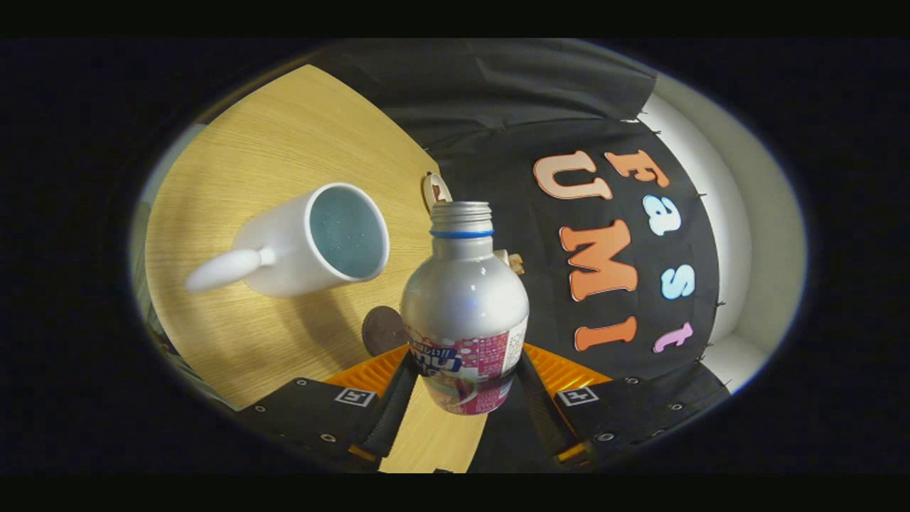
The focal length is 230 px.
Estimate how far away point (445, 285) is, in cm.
10.0
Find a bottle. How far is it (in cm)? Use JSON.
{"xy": [466, 296], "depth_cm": 9.7}
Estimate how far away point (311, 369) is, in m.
0.149
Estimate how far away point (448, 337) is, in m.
0.097
